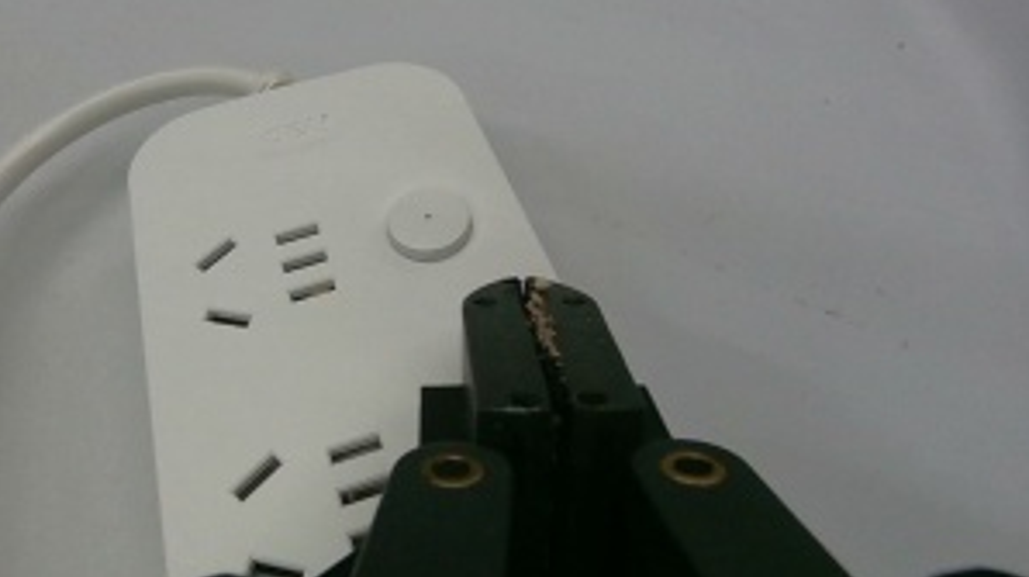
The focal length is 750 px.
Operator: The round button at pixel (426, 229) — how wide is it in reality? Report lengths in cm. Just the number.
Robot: 1.4
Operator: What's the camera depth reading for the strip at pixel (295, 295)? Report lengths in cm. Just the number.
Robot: 12.5
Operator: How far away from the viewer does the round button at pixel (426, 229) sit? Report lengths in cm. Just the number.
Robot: 12.8
